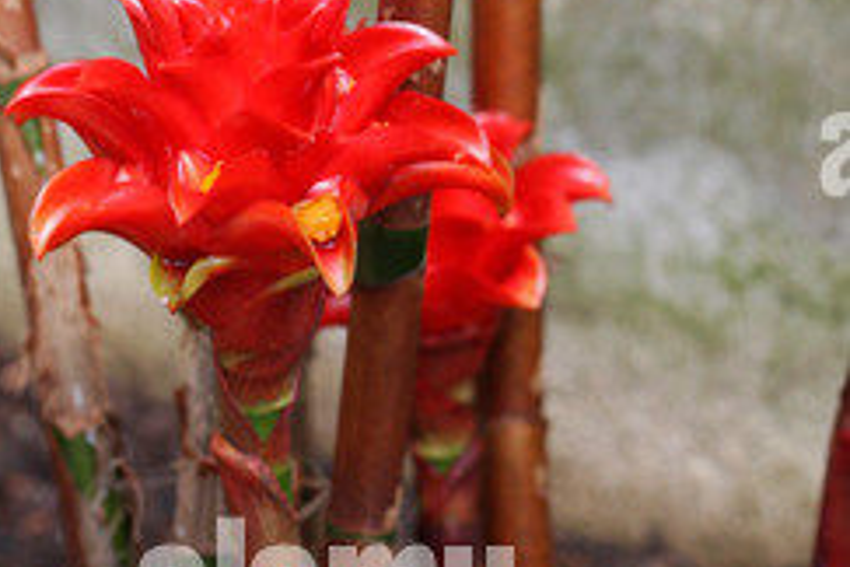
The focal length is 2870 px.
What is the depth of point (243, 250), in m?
0.656
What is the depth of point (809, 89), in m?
1.057
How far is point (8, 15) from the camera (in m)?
0.817
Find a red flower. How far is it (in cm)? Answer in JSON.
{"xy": [253, 141], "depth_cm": 65.4}
